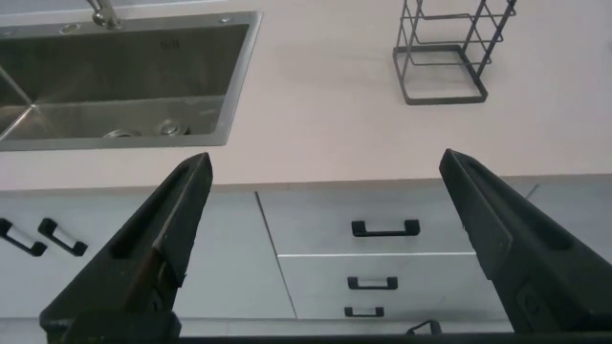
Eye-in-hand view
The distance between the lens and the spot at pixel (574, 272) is 3 inches.
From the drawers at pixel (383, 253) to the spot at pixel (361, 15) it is 20 inches.
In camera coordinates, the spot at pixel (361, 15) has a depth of 26 inches.
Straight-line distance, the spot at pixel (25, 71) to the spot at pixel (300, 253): 33 inches.
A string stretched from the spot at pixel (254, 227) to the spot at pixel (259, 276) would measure 9 inches.
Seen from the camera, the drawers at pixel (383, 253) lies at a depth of 22 inches.
